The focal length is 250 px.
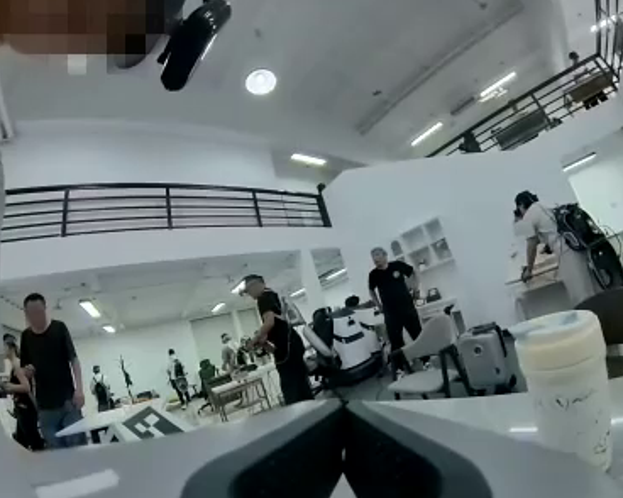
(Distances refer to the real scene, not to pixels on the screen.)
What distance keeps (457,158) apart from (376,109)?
159.67 inches

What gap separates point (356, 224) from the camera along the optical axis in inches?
179.06

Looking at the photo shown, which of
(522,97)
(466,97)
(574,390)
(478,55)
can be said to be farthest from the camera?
(466,97)

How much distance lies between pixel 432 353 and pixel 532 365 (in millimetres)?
1564

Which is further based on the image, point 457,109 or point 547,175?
point 457,109

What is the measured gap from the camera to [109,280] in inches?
133.18

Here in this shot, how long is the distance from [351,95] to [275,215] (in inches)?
141.18

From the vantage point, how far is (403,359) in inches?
63.20

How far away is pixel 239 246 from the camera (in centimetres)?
400.8

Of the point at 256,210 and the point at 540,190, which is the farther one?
the point at 256,210

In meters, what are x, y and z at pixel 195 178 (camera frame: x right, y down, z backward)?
(-1.970, -1.203, -4.223)

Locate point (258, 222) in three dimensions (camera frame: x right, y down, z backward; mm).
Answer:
(-934, -464, -4509)

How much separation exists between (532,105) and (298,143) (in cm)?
492.8

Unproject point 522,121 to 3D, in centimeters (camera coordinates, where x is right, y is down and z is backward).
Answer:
(367.4, -244.2, -350.4)

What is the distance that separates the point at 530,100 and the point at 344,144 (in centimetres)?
450.9

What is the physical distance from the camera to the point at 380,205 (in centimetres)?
410.4

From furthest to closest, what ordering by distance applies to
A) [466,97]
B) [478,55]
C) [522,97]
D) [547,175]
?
[466,97], [478,55], [522,97], [547,175]

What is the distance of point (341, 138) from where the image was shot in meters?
6.653

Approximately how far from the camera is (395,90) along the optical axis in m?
5.759

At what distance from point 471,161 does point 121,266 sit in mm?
4811

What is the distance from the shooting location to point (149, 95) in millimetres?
4074

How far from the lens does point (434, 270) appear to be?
330.3 cm

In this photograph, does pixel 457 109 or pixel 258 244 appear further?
pixel 457 109
